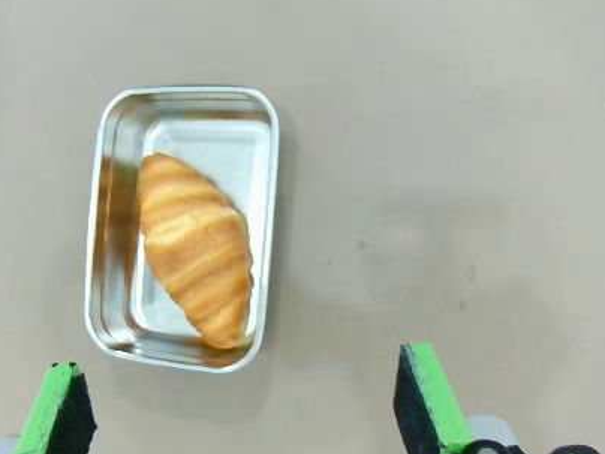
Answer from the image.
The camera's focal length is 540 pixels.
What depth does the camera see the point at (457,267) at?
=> About 14.3 in
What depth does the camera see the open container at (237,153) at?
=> About 15.3 in
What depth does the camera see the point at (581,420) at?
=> About 13.5 in
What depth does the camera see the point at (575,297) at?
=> About 13.7 in
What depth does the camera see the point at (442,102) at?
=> About 14.5 in
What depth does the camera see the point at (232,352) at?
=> About 14.1 in
